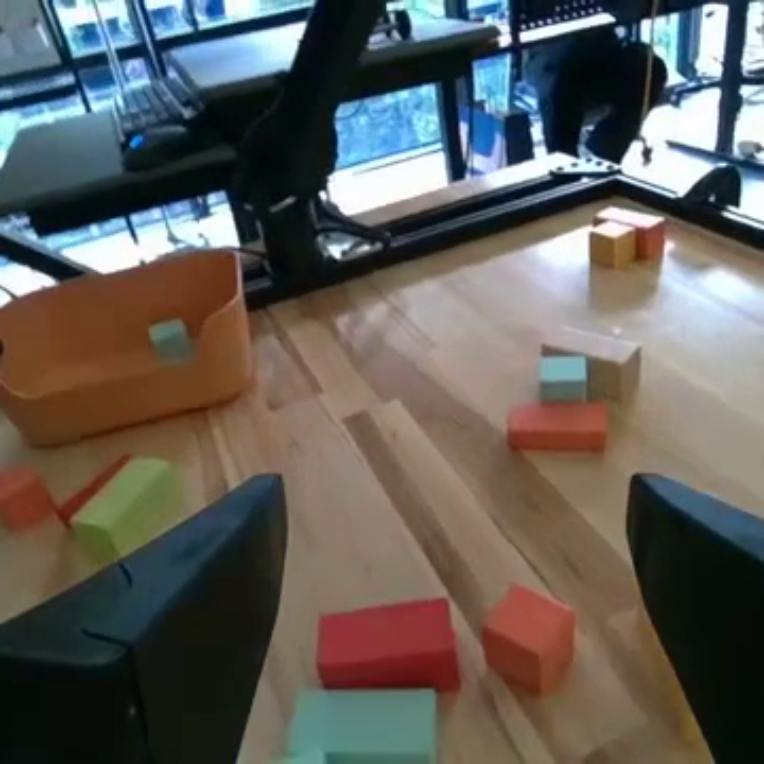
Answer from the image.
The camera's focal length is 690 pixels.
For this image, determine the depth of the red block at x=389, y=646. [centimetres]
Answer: 30cm
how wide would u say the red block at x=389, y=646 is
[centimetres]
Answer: 3cm
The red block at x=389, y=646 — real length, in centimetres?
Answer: 6cm
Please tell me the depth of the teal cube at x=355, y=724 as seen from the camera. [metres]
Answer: 0.28m
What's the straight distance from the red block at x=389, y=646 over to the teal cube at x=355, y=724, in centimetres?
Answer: 3cm
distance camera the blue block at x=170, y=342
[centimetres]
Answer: 58cm
